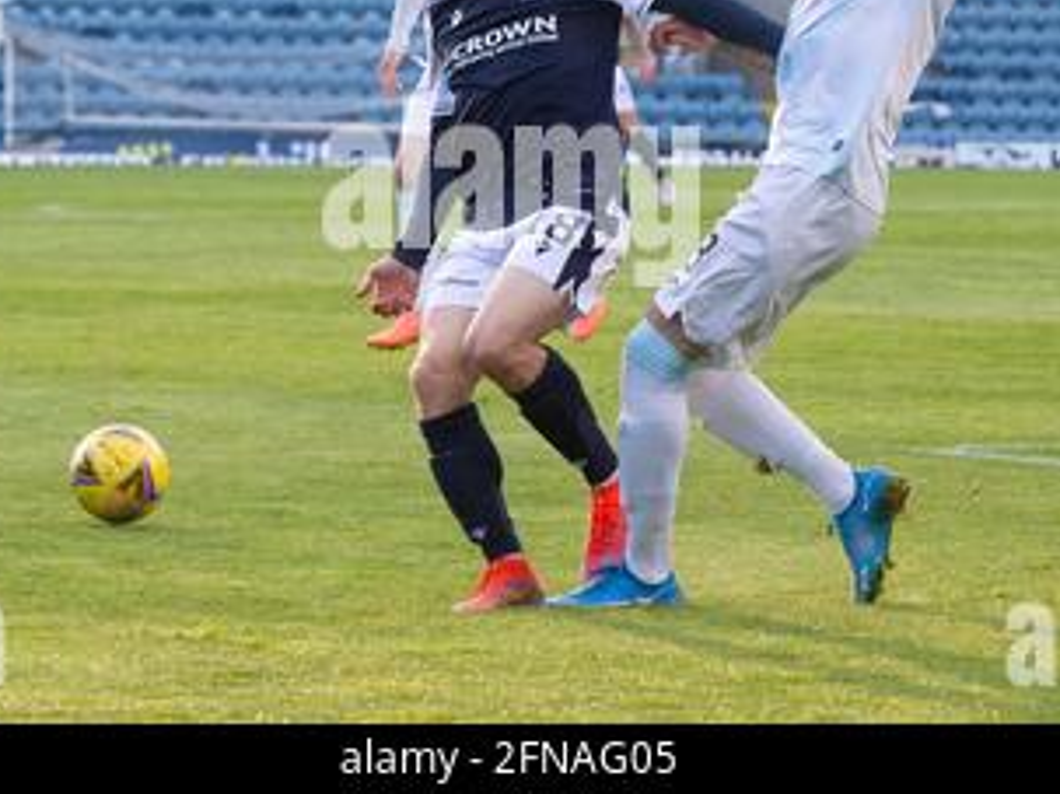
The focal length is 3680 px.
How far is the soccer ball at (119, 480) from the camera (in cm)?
1079.7
